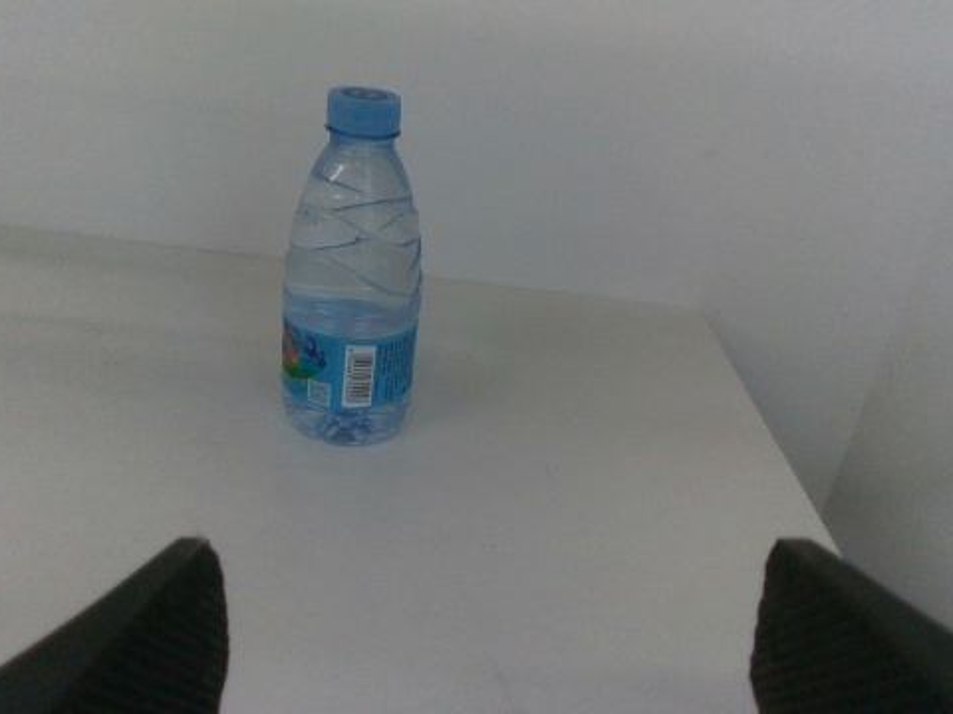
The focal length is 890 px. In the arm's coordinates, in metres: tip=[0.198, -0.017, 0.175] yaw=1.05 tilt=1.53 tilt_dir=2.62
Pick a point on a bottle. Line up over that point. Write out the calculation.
Bottle: pixel (352, 266)
Where the gripper would land: below the image
Gap right in the image: about -0.048 m
Gap up in the image: about 0.302 m
Image right, in the arm's axes = (cos(yaw), sin(yaw)) = (cos(1.05), sin(1.05)) = (0.498, 0.867)
Image up, in the arm's axes = (-sin(yaw), cos(yaw)) = (-0.867, 0.498)
Move = gap right * image right + gap up * image up = -0.048 * (0.498, 0.867) + 0.302 * (-0.867, 0.498) = (-0.286, 0.109) m
Goal = tip + move = (0.198, -0.017) + (-0.286, 0.109) = (-0.088, 0.092) m
Length of the move = sqrt((-0.286)^2 + 0.109^2) = 0.306 m
Lined up before moving (within 0.02 m)? 0.306 >= 0.02, so no
